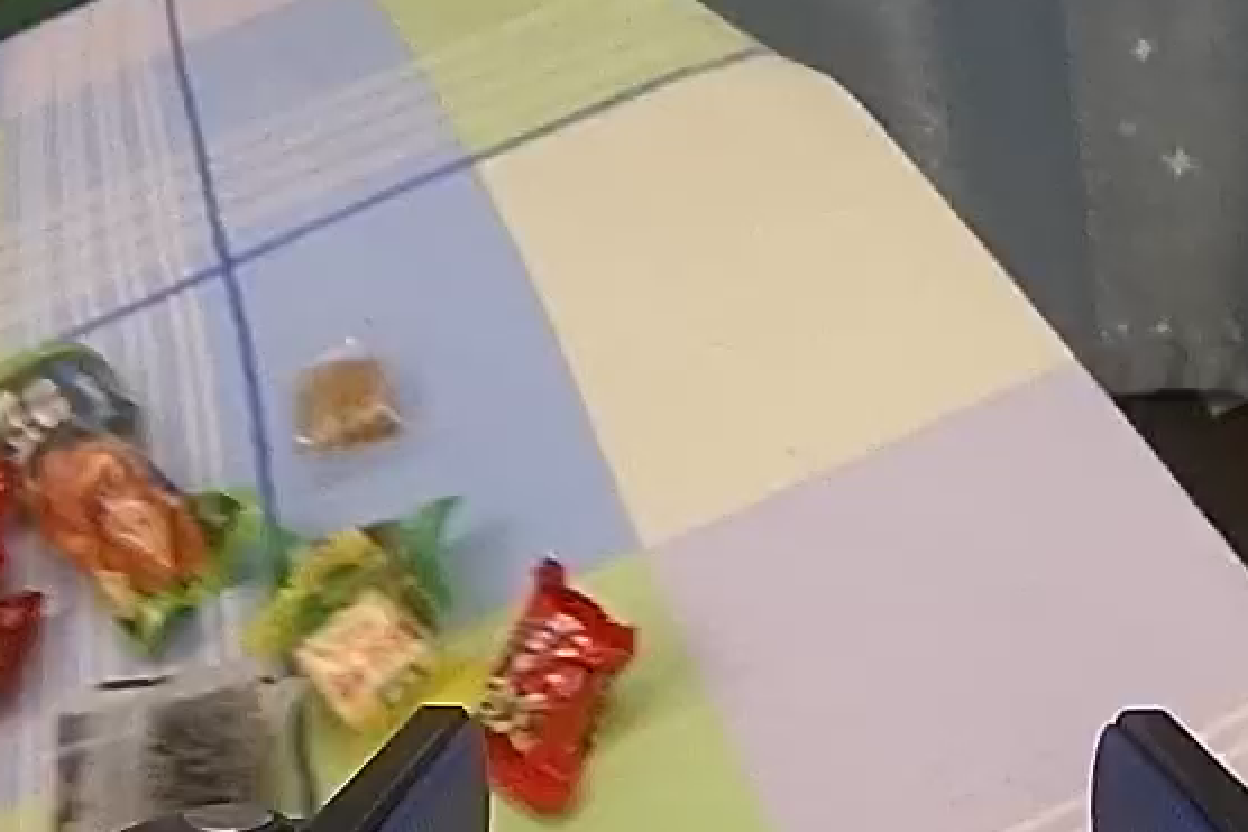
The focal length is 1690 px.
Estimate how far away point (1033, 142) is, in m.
1.216
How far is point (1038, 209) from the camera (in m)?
1.248
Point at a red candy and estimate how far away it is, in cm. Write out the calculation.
Location: (564, 658)
Endpoints: (508, 794), (590, 595)
Span in the image = sqrt((590 - 508)**2 + (794 - 595)**2) = 215 px
True span ~ 3.9 cm
Depth = focal length * true span / span in the image = 1690 * 3.9 / 215 = 30.7 cm
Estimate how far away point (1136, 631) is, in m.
0.293
